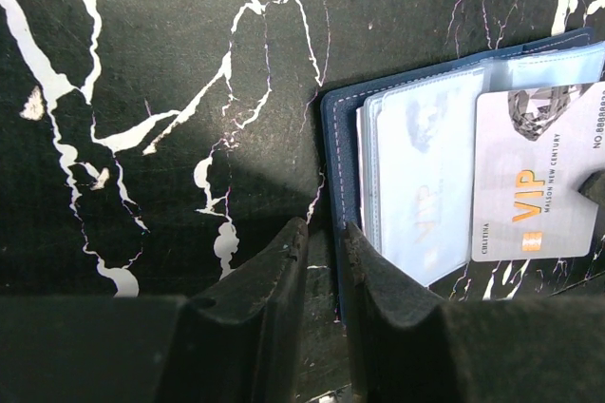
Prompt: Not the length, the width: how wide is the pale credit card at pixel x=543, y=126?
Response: 4.9 cm.

